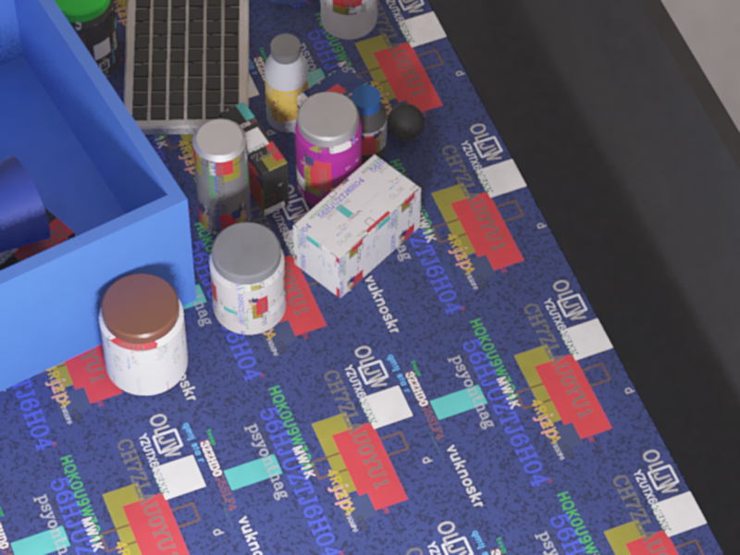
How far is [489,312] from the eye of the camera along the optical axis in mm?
2790

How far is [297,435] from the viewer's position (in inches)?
106.63

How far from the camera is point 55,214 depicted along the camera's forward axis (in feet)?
9.366

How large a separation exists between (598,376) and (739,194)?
232mm

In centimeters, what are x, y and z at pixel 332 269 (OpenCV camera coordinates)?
(-3.7, -0.8, 276.9)

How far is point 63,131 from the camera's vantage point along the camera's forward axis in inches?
114.76

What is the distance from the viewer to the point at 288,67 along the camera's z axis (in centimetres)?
284.2

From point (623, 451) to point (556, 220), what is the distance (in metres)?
0.623

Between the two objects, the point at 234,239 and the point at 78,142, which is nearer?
the point at 234,239

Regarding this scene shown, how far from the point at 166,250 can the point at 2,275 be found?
0.577 feet

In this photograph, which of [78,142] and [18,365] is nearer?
[18,365]

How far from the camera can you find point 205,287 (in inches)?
110.51

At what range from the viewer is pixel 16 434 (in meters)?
2.709

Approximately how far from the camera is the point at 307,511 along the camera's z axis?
266.0 cm

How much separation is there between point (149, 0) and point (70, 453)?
558mm

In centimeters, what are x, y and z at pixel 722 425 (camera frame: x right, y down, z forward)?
(36.9, 15.5, 292.8)
